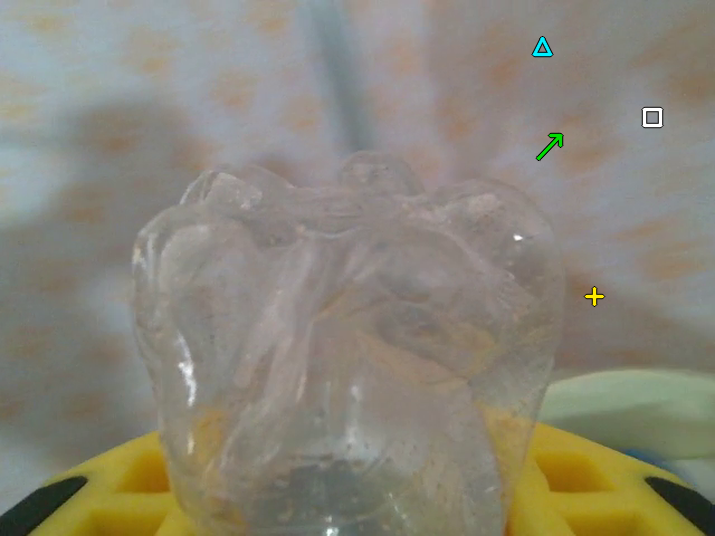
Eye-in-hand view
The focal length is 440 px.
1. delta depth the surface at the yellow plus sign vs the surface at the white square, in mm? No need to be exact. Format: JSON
{"estimate_mm": 113}
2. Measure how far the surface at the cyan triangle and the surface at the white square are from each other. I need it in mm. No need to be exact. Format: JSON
{"estimate_mm": 90}
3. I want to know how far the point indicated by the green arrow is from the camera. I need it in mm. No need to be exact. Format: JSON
{"estimate_mm": 322}
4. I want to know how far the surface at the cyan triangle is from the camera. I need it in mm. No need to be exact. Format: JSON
{"estimate_mm": 299}
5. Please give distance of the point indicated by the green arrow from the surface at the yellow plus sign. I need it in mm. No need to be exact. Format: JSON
{"estimate_mm": 141}
